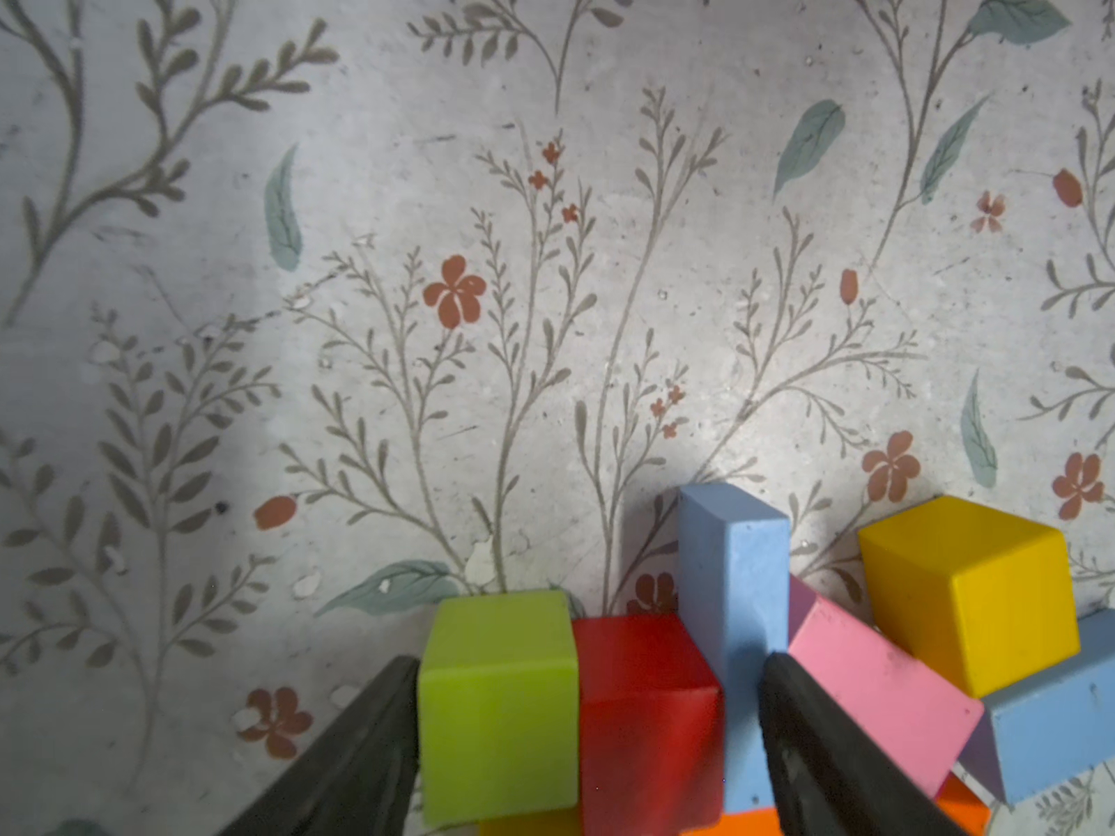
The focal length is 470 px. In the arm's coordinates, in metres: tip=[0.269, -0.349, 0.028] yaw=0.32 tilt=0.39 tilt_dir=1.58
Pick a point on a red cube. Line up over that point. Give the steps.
Red cube: at (644, 708)
Spot straight below the gripper: (603, 678)
Offset right in the image ≈ 0.007 m
Offset up in the image ≈ -0.001 m
Image right, in the arm's axes = (cos(yaw), sin(yaw)) = (cos(0.32), sin(0.32)) = (0.949, 0.315)
Image up, in the arm's axes = (-sin(yaw), cos(yaw)) = (-0.315, 0.949)
Move = offset right × image right + offset up × image up = 0.007 × (0.949, 0.315) + (-0.001) × (-0.315, 0.949) = (0.007, 0.001) m
Target = tip + move = (0.269, -0.349) + (0.007, 0.001) = (0.276, -0.348) m
Distance to move = √(0.007² + 0.001²) = 0.007 m
Lined up before the move (within 0.02 m)? 0.007 < 0.02, so yes
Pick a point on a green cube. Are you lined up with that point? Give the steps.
Green cube: at (498, 701)
Spot straight below the gripper: (603, 678)
Offset right in the image ≈ -0.020 m
Offset up in the image ≈ 0.004 m
Image right, in the arm's axes = (cos(yaw), sin(yaw)) = (cos(0.32), sin(0.32)) = (0.949, 0.315)
Image up, in the arm's axes = (-sin(yaw), cos(yaw)) = (-0.315, 0.949)
Move = offset right × image right + offset up × image up = -0.020 × (0.949, 0.315) + 0.004 × (-0.315, 0.949) = (-0.020, -0.003) m
Target = tip + move = (0.269, -0.349) + (-0.020, -0.003) = (0.249, -0.352) m
Distance to move = √((-0.020)² + (-0.003)²) = 0.02022 m
Lined up (within 0.02 m)? 0.02022 ≥ 0.02, so no
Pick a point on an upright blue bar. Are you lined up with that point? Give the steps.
Upright blue bar: at (734, 564)
Spot straight below the gripper: (603, 678)
Offset right in the image ≈ 0.026 m
Offset up in the image ≈ 0.023 m
Image right, in the arm's axes = (cos(yaw), sin(yaw)) = (cos(0.32), sin(0.32)) = (0.949, 0.315)
Image up, in the arm's axes = (-sin(yaw), cos(yaw)) = (-0.315, 0.949)
Move = offset right × image right + offset up × image up = 0.026 × (0.949, 0.315) + 0.023 × (-0.315, 0.949) = (0.017, 0.030) m
Target = tip + move = (0.269, -0.349) + (0.017, 0.030) = (0.286, -0.319) m
Distance to move = √(0.017² + 0.030²) = 0.034 m
Lined up (within 0.02 m)? 0.034 ≥ 0.02, so no
